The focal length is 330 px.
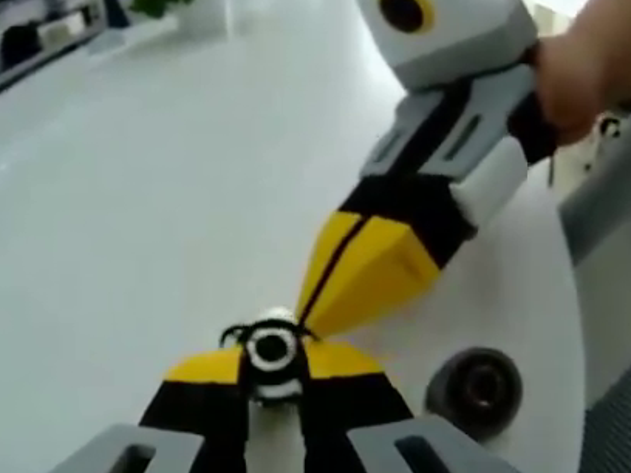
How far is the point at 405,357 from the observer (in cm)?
14.2

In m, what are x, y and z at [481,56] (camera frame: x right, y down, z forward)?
(0.073, -0.071, 0.110)

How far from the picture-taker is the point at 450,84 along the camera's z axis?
136mm

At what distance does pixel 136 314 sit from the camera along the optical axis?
154mm

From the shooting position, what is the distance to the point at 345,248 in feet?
0.383

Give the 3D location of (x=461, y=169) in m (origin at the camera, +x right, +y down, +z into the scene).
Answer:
(0.048, -0.020, 0.098)

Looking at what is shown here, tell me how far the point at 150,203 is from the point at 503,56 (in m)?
0.232

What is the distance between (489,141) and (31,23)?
89.24 inches

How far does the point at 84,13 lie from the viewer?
1.626 m

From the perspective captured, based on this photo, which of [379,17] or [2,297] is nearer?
[379,17]

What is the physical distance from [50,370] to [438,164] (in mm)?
208

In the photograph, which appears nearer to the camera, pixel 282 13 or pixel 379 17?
pixel 379 17

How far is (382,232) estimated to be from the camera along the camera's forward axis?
10.8 centimetres

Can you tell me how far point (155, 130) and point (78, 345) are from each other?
0.232 metres

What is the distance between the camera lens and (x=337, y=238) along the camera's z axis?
0.428 ft

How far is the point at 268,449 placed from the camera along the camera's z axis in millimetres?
114

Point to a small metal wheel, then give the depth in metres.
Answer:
(271,350), 0.123 metres

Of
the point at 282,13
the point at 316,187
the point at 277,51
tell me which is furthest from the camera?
the point at 282,13
